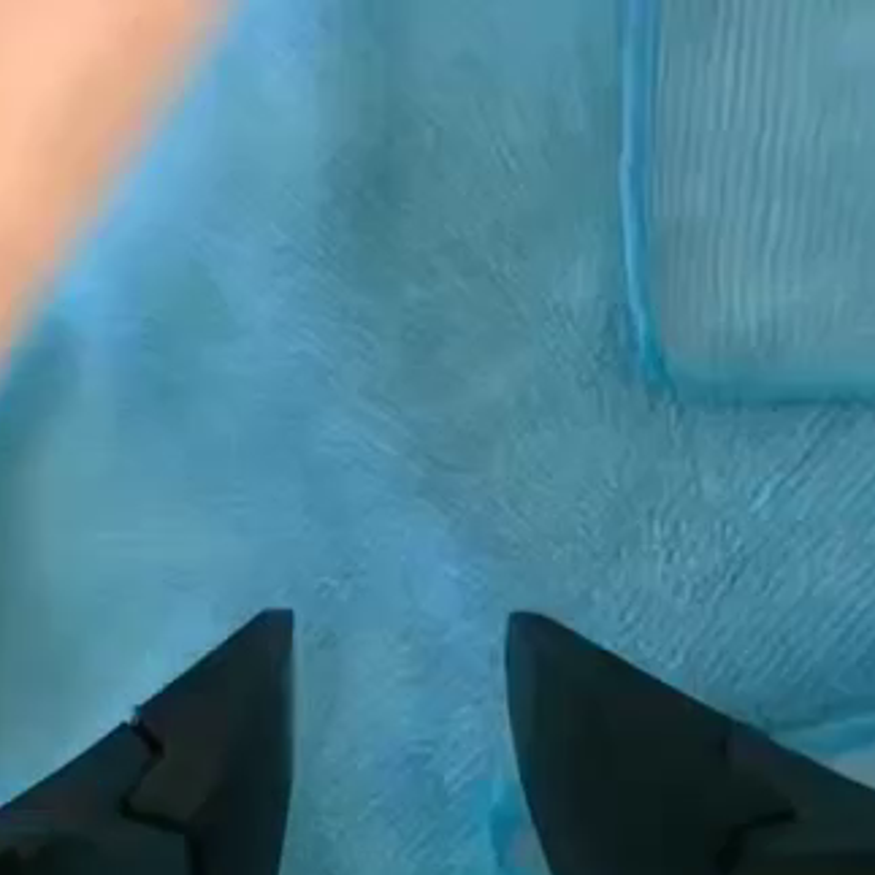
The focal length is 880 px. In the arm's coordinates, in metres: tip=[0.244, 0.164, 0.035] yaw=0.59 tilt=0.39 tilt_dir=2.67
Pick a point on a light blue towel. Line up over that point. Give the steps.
Light blue towel: pixel (323, 418)
Spot straight below the gripper: (424, 612)
Error right in the picture ≈ -0.015 m
Error up in the picture ≈ 0.031 m
Picture right, in the arm's axes = (cos(yaw), sin(yaw)) = (cos(0.59), sin(0.59)) = (0.831, 0.556)
Picture up, in the arm's axes = (-sin(yaw), cos(yaw)) = (-0.556, 0.831)
Move = error right × picture right + error up × picture up = -0.015 × (0.831, 0.556) + 0.031 × (-0.556, 0.831) = (-0.030, 0.017) m
Target = tip + move = (0.244, 0.164) + (-0.030, 0.017) = (0.214, 0.181) m
Distance to move = √((-0.030)² + 0.017²) = 0.034 m
Lined up to begin with (within 0.02 m)? 0.034 ≥ 0.02, so no
